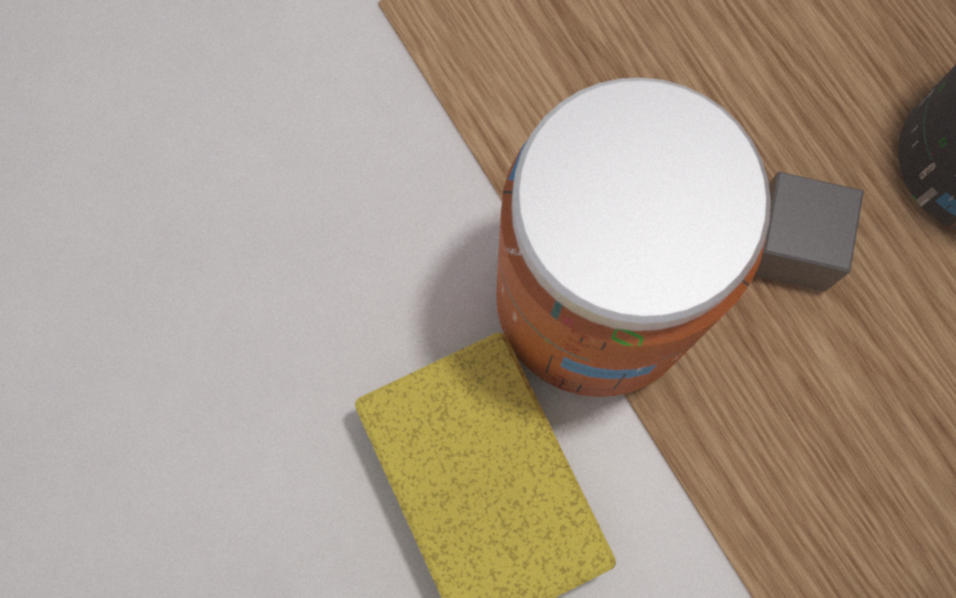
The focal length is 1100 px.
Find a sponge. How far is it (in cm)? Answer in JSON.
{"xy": [484, 478], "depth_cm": 42.0}
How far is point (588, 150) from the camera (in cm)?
33.1
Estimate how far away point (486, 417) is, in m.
0.426
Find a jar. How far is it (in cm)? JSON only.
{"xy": [627, 233], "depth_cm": 32.6}
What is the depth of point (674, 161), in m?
0.331
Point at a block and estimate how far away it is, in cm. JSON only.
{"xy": [809, 232], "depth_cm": 43.3}
